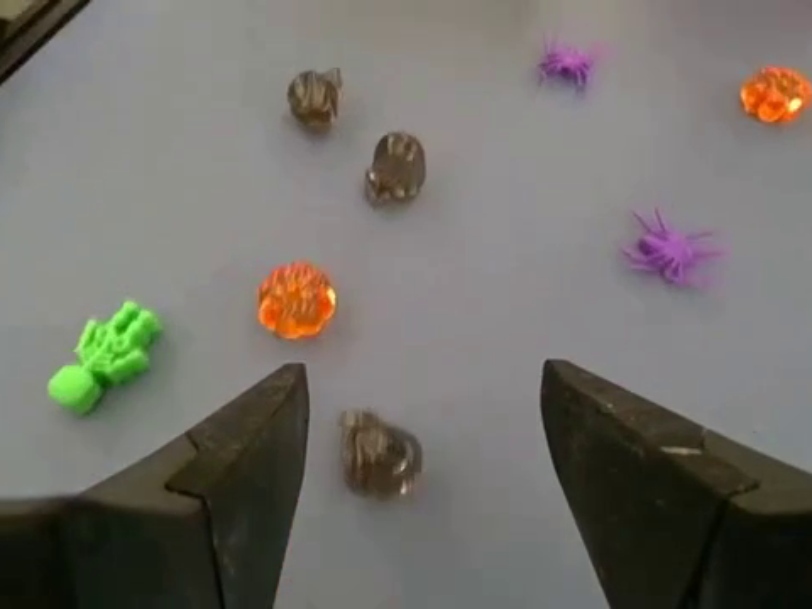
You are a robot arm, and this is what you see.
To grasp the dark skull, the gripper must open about 21 mm.
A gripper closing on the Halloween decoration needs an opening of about 23 mm.
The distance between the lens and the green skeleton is 153 mm.
